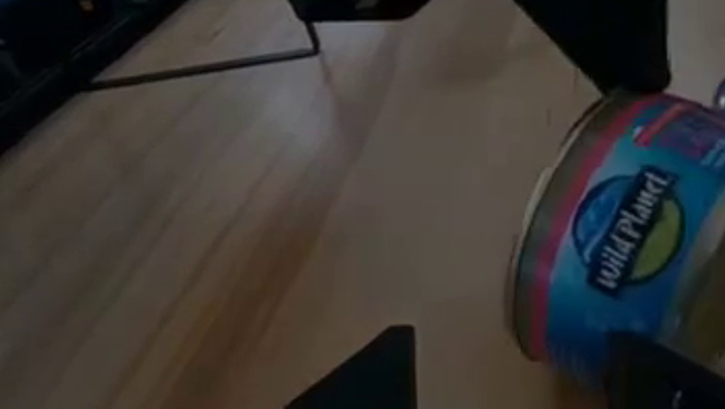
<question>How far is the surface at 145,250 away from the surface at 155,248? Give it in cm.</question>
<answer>About 0.5 cm</answer>
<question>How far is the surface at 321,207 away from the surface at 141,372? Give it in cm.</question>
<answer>About 10.6 cm</answer>
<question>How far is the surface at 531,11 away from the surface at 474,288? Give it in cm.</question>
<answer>About 10.8 cm</answer>
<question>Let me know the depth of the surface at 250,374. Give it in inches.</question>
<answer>About 9.6 in</answer>
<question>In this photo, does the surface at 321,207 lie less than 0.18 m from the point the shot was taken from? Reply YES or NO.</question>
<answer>NO</answer>
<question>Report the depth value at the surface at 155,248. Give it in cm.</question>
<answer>About 33.2 cm</answer>
